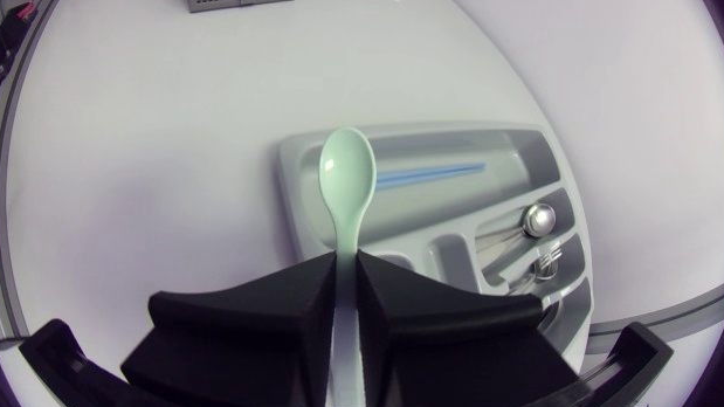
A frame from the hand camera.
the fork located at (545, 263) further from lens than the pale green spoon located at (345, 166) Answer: yes
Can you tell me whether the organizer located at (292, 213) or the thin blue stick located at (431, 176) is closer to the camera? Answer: The organizer.
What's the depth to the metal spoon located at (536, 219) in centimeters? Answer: I'd say 29.1 cm.
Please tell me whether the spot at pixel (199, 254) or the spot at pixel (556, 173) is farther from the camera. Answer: The spot at pixel (556, 173) is more distant.
